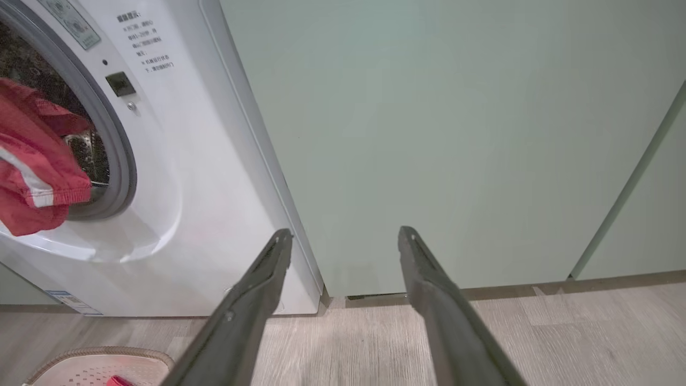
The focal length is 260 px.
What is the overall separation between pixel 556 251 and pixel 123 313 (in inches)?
33.89

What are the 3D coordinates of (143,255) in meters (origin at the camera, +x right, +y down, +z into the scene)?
(-0.324, 0.099, 0.421)

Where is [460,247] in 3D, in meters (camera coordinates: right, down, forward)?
(0.170, 0.076, 0.382)

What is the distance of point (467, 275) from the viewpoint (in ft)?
1.408

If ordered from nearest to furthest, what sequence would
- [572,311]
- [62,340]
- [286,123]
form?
[286,123] → [572,311] → [62,340]

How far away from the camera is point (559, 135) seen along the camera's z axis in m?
0.267

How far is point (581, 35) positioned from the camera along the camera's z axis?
0.208 metres

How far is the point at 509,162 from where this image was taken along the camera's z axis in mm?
288

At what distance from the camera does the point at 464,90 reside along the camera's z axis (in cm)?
24.0

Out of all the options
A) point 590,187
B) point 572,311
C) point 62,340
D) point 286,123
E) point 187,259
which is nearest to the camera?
point 286,123

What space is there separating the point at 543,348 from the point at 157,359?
2.015 ft

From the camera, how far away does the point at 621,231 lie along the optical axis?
355 millimetres

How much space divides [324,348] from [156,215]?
370mm

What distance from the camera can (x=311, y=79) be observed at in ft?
0.775

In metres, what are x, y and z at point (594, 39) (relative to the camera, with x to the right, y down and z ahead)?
(0.212, -0.132, 0.209)

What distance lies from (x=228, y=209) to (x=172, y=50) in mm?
186

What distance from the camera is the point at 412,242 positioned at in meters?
0.091

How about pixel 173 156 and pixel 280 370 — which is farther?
pixel 280 370

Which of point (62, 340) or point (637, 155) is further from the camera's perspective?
point (62, 340)

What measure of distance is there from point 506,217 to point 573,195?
0.081 m

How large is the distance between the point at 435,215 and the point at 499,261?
0.510 ft

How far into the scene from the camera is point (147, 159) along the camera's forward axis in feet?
1.033

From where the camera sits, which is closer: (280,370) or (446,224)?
(446,224)
